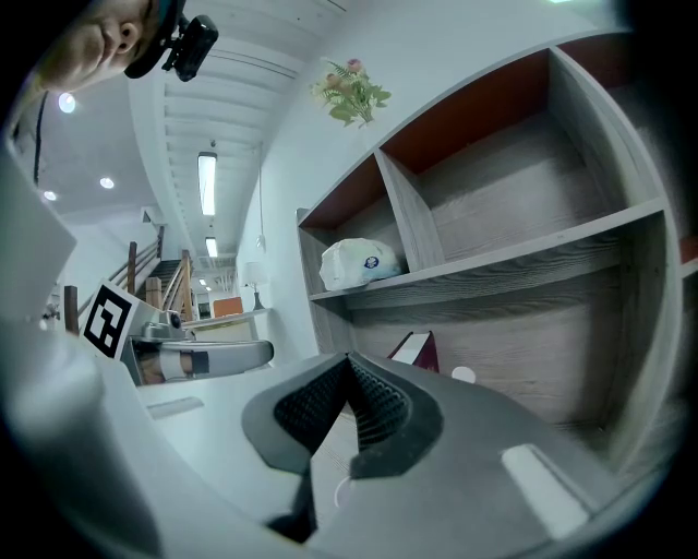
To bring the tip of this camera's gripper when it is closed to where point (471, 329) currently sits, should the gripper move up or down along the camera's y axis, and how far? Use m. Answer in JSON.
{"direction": "down", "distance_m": 0.043}

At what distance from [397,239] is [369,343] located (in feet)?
0.959

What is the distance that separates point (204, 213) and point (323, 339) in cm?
258.2

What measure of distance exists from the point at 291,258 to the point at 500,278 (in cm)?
83.8

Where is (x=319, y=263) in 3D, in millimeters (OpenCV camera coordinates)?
(-89, -37, 465)

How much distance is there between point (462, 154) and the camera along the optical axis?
22.6 centimetres

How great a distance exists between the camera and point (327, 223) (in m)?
0.467

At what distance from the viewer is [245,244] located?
2.110 metres

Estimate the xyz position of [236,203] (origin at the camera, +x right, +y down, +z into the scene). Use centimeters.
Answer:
(-185.1, -118.1, 224.4)

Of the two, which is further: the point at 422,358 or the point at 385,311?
the point at 385,311

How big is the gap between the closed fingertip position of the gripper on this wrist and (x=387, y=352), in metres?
0.344

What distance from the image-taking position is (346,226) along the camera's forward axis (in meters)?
0.482

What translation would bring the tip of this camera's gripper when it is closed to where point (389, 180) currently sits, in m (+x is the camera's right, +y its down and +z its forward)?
(0.064, -0.191, 0.110)

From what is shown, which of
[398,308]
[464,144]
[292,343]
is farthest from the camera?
[292,343]

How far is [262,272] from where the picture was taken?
1.143 m

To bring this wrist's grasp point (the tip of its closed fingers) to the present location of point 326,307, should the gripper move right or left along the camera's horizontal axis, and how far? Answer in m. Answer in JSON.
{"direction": "left", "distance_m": 0.059}

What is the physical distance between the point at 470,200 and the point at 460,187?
3.1 cm

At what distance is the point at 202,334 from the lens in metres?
0.587

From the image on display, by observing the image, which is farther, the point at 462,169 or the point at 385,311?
the point at 385,311

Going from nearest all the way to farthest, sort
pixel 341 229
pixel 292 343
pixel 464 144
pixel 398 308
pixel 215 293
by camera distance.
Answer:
1. pixel 464 144
2. pixel 398 308
3. pixel 341 229
4. pixel 292 343
5. pixel 215 293

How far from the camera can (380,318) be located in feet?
1.356

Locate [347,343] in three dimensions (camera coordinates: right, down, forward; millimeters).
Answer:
(-9, 197, 468)

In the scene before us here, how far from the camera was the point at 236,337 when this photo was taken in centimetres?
68.7

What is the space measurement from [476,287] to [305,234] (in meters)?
0.427

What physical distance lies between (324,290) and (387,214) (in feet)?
0.853

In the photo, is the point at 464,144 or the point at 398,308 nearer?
the point at 464,144

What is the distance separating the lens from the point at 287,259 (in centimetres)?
89.1
